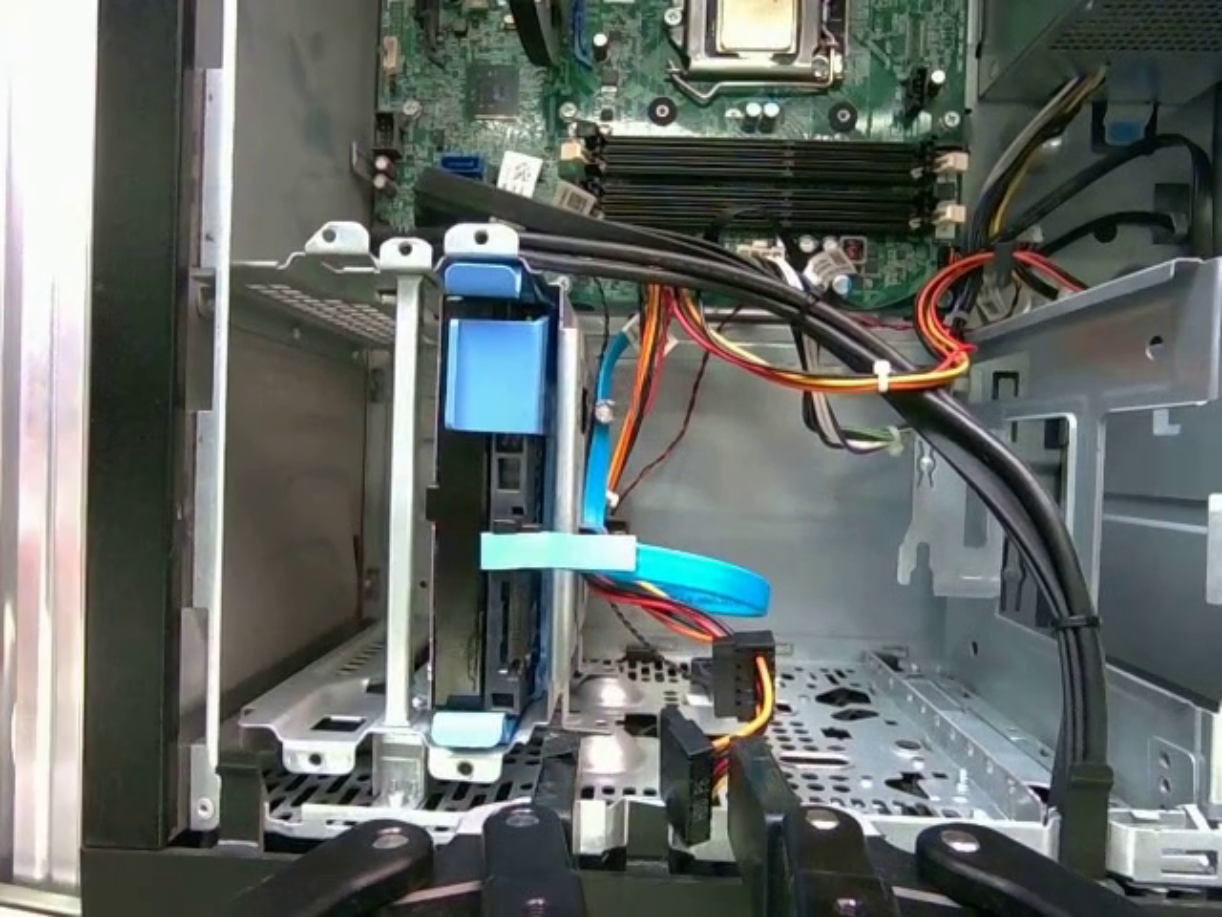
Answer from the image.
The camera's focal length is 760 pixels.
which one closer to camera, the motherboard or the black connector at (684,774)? The black connector.
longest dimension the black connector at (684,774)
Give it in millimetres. Around 26 mm.
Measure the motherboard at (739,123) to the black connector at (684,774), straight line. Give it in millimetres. Around 261 mm.
